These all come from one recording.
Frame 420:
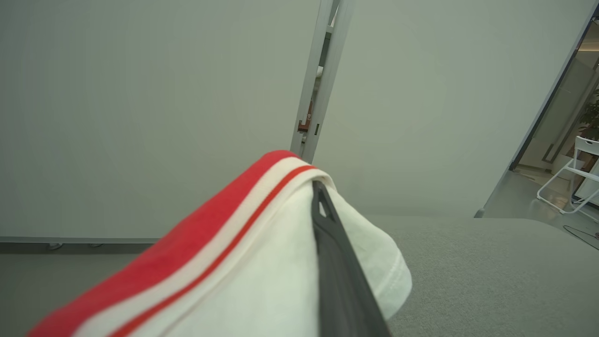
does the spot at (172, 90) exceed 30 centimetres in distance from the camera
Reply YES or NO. YES
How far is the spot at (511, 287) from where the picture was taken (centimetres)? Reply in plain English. 38.2 centimetres.
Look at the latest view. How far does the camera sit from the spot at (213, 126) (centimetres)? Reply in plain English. Estimated at 60.8 centimetres.
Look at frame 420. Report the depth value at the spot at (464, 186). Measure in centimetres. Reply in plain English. Close to 99.5 centimetres.
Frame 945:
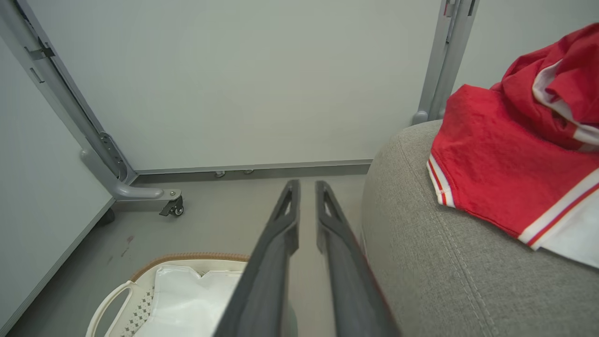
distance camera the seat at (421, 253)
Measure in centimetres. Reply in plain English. I'd estimate 24.3 centimetres.
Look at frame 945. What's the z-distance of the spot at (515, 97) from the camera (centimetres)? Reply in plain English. Maybe 21.9 centimetres.
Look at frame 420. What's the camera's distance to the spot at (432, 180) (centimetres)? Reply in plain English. 91.8 centimetres from the camera.
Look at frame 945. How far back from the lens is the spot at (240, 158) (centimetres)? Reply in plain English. It's 76.0 centimetres away.
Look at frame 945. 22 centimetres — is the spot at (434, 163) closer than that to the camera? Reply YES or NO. NO
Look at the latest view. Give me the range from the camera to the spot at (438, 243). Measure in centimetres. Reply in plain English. Around 23.1 centimetres.
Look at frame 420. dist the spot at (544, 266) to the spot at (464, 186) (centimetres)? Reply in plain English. roughly 58.1 centimetres
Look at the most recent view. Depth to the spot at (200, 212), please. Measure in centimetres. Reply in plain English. 73.0 centimetres.
